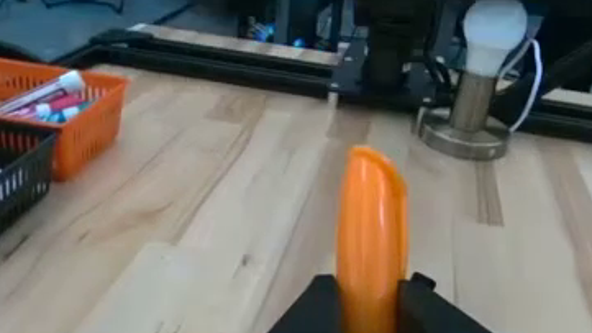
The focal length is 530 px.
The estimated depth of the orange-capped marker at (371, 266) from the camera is 9.8 cm.
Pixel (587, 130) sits 59.4 cm from the camera.
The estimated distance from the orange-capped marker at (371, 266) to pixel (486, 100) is 48.5 cm.
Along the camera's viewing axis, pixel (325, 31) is 285.7 cm out.
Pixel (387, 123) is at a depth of 60.3 cm.
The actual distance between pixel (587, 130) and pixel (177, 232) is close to 47.3 cm.
